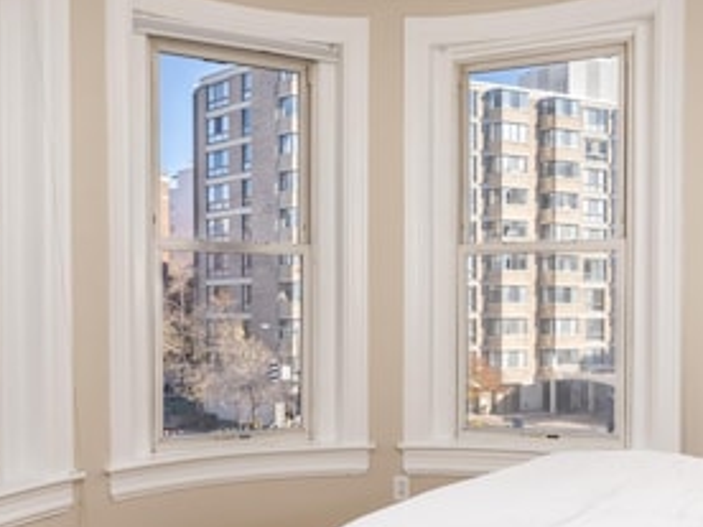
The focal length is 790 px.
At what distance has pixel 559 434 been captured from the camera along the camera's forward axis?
334 cm

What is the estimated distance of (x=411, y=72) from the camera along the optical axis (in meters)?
3.45

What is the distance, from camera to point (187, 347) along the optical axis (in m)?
3.21

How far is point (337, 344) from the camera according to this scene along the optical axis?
3.43 m

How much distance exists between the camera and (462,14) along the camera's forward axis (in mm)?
3448

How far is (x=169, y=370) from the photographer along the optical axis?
3168 mm

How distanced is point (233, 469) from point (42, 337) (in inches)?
39.4

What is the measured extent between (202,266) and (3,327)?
2.96 ft

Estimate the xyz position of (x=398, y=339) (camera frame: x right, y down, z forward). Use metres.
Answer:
(0.20, 0.34, 3.41)

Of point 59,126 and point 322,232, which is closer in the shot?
point 59,126

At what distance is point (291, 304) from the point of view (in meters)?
3.45

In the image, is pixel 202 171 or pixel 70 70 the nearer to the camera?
pixel 70 70

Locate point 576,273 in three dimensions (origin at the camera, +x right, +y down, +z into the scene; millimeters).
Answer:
(942, 51, 3367)

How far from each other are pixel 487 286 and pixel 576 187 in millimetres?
554

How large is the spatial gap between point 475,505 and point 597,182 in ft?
6.82

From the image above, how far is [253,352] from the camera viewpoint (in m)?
3.36

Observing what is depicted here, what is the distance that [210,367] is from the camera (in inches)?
128

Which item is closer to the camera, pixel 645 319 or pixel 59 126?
pixel 59 126

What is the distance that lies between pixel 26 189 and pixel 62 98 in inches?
13.2

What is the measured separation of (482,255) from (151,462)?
1.63 metres

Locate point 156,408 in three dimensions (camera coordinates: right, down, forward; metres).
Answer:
(-0.78, 0.58, 3.10)
